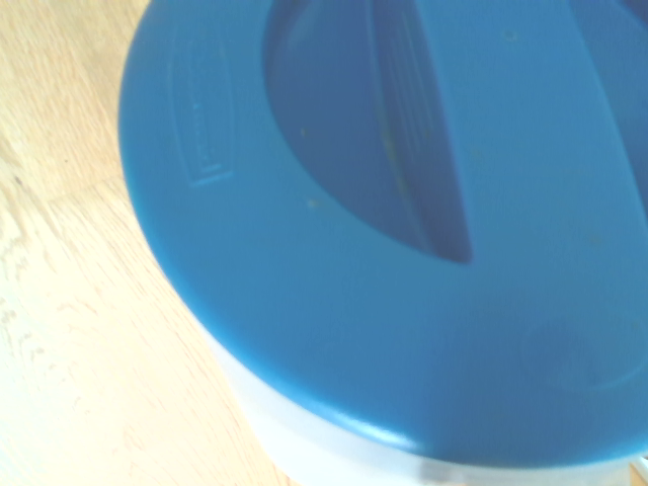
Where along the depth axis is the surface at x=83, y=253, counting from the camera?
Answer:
38.2 cm
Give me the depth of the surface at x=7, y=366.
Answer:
41.4 cm
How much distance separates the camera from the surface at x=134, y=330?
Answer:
42.1 cm
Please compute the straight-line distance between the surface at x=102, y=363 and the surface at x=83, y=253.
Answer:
9.2 cm
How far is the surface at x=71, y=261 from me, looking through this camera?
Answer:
38.3 cm
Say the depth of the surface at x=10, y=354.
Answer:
41.0 cm
